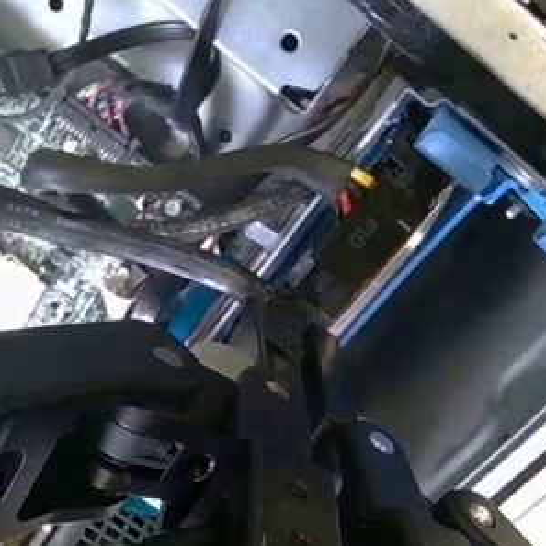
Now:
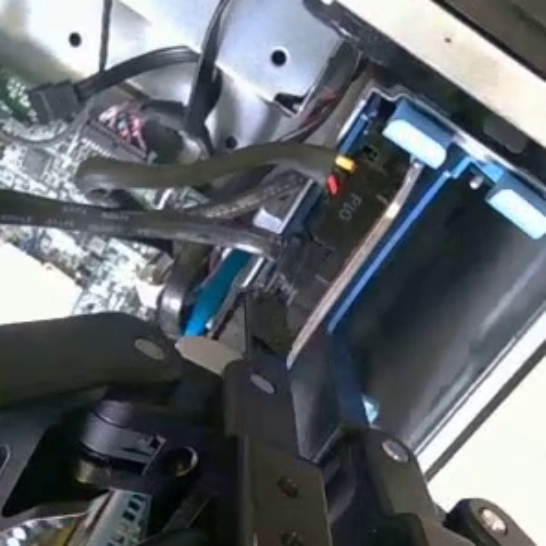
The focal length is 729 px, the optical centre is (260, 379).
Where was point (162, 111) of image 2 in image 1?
[150, 93]
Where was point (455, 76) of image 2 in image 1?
[516, 83]
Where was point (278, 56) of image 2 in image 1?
[289, 40]
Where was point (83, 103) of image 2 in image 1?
[59, 77]
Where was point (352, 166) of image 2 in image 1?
[370, 182]
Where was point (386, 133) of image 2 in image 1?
[419, 146]
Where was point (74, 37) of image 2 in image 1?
[55, 0]
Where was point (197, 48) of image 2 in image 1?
[194, 23]
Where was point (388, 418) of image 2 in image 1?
hidden
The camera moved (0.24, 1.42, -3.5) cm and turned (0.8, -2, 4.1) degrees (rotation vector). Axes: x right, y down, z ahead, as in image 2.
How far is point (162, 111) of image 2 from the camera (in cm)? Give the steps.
In image 1: (150, 93)
Lens distortion: small
Without the rotation = (150, 93) rotated by (-0.8, 2, -4.1) degrees = (157, 114)
Shift in x = 157 - 162 = -5 px, too small to triangulate
Depth ≈ 31.1 cm
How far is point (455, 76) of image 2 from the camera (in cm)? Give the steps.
In image 1: (516, 83)
Lens distortion: small
Without the rotation = (516, 83) rotated by (-0.8, 2, -4.1) degrees = (522, 73)
Shift in x = 522 - 455 = 67 px
Pixels from centre = 522 - 260 = 262 px
Depth = (focal length * move right - pixels from centre * move ahead) / shift = (729 * 0.24 - 262 * (-3.5)) / 67 = (174.96 - (-917)) / 67 = 1091.96 / 67 = 16.3 cm
